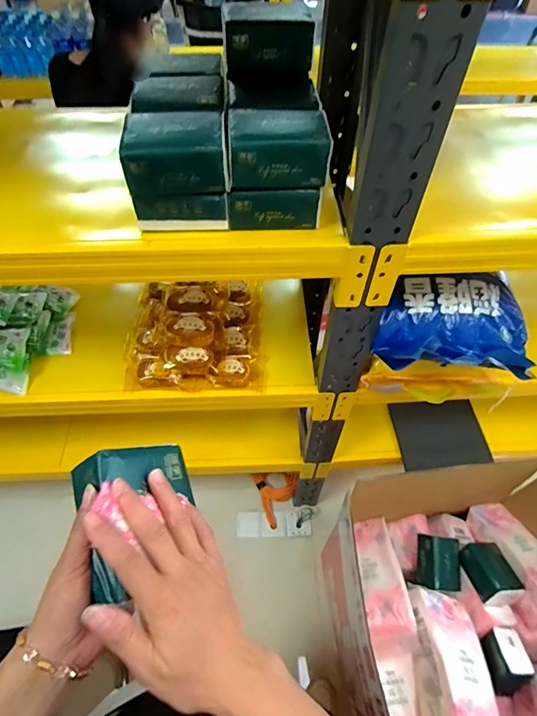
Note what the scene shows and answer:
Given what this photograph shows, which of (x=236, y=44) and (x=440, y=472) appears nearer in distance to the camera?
(x=236, y=44)

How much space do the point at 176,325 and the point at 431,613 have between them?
81.3 cm

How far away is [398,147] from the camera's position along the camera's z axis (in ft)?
1.46

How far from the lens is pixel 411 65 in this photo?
38.4 centimetres

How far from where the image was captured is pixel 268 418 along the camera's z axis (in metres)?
1.21

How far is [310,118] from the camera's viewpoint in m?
0.50

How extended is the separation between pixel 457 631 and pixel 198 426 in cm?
78.3

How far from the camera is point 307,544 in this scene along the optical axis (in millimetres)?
1525

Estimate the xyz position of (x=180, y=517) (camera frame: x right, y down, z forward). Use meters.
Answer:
(-0.073, 0.132, 0.347)

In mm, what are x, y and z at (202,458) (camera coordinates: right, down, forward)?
(-186, 284, 1183)

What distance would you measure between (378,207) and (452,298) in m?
0.28

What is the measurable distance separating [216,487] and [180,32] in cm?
210.0

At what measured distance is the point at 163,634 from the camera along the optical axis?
0.938ft

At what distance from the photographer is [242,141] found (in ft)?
1.52

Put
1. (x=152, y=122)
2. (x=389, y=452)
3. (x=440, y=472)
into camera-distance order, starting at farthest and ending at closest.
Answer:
1. (x=389, y=452)
2. (x=440, y=472)
3. (x=152, y=122)

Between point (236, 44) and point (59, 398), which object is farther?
point (59, 398)

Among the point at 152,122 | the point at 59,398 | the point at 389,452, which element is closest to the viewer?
the point at 152,122

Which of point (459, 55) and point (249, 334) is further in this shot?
point (249, 334)

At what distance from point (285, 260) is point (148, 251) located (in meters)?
0.18

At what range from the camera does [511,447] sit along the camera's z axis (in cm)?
117.5

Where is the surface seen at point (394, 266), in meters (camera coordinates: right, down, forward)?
(0.175, -0.126, 0.580)

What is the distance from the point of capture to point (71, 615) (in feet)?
1.03

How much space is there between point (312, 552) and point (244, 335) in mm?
964
